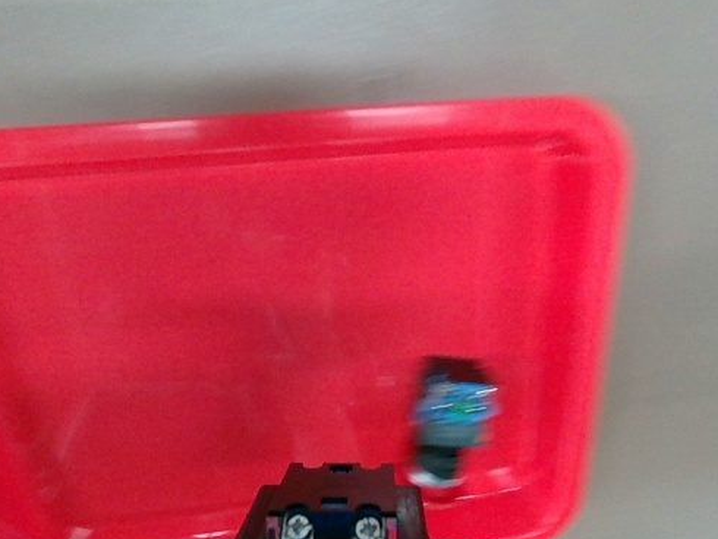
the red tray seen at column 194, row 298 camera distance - 0.28 m
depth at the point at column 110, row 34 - 0.23 m
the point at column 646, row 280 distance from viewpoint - 0.31 m
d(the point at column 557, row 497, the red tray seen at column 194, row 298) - 0.23 m
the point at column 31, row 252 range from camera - 0.26 m
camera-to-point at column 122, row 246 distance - 0.26 m
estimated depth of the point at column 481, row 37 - 0.25 m
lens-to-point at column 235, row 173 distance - 0.26 m
